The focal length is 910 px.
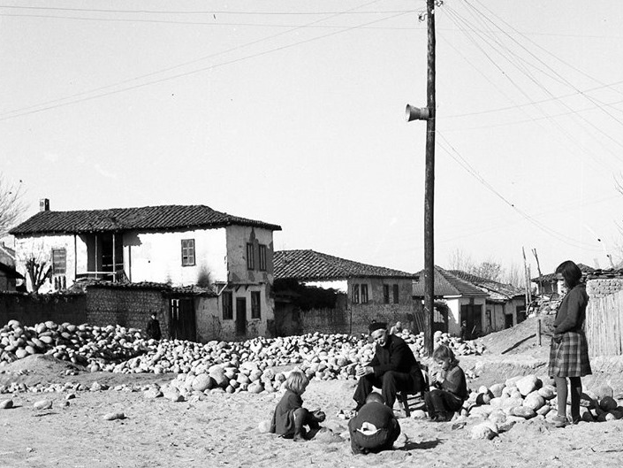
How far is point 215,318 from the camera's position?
40513 mm

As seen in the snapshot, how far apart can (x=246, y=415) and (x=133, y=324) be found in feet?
71.0

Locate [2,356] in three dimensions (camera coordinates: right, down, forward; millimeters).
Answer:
(-7980, 3150, 23850)

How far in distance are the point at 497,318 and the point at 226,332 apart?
29.2 meters

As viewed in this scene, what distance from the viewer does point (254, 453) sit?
9999mm

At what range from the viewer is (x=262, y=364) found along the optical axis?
69.2ft

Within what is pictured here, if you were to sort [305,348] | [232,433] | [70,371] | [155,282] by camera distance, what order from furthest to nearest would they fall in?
[155,282] > [305,348] > [70,371] > [232,433]

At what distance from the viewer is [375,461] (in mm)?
8981

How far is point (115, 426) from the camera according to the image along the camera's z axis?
1290 cm

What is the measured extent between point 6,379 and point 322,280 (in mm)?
29972

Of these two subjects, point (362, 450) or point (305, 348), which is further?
point (305, 348)

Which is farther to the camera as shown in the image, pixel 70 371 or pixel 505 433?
pixel 70 371

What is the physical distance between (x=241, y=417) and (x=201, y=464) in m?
3.80

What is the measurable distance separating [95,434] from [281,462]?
3.77 m

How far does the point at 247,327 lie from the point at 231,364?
22026mm

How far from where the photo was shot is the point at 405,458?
29.4ft

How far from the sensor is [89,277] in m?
44.2

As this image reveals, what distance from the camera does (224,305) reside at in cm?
4162

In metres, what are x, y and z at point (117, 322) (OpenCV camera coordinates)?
(-7.08, 3.22, 33.48)

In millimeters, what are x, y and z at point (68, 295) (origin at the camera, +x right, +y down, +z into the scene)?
(-8161, 2050, 30943)

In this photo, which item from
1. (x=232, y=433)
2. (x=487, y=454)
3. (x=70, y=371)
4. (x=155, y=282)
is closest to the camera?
(x=487, y=454)

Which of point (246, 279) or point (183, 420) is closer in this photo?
point (183, 420)

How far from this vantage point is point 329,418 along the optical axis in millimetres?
12627
